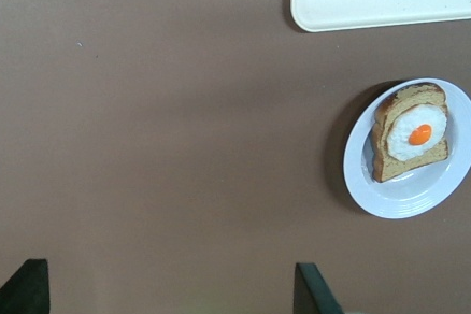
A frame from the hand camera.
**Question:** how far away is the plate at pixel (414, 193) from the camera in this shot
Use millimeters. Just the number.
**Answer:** 647

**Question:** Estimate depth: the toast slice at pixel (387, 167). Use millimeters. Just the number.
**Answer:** 611

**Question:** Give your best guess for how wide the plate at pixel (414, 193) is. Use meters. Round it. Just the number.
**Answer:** 0.22

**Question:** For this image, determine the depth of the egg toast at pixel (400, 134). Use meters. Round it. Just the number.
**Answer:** 0.58

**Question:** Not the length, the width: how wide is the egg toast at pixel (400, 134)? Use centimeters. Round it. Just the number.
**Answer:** 10

